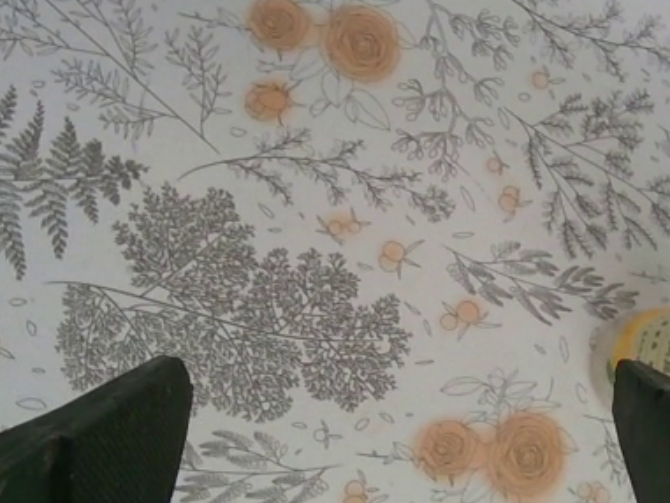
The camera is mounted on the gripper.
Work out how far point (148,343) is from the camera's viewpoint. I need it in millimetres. 311 millimetres
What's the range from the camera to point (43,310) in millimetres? 305 millimetres
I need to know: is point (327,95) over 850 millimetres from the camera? nope
